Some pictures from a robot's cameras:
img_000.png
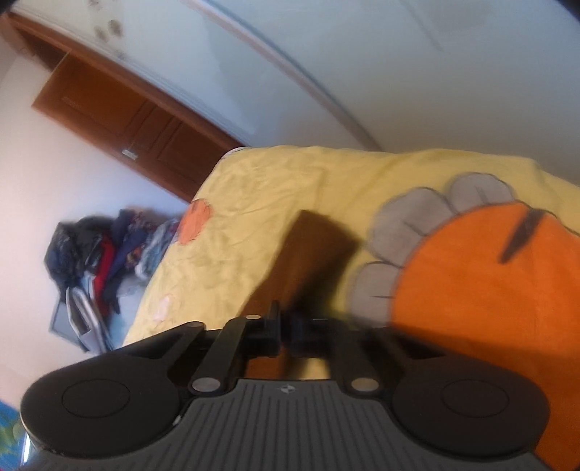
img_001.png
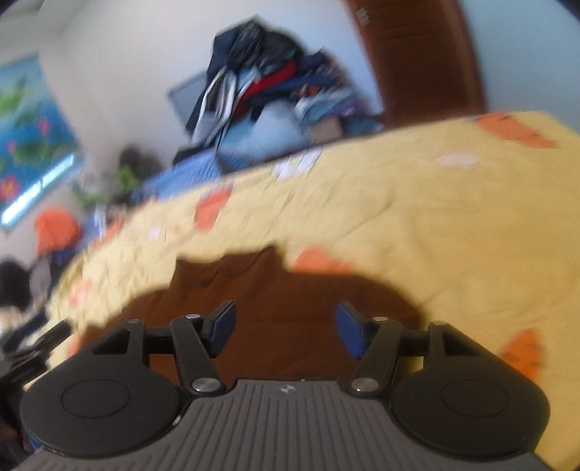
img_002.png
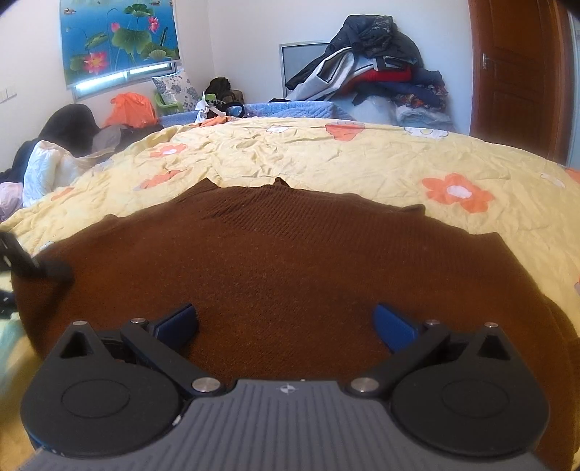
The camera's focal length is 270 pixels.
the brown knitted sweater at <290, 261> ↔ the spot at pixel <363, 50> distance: 192.6 centimetres.
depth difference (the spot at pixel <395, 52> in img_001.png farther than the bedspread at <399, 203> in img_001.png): 132.1 centimetres.
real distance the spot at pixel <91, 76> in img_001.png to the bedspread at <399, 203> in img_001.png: 325.8 centimetres.
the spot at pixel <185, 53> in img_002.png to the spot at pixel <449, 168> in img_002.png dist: 288.9 centimetres.
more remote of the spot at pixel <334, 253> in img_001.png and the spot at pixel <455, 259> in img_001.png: The spot at pixel <334, 253> in img_001.png.
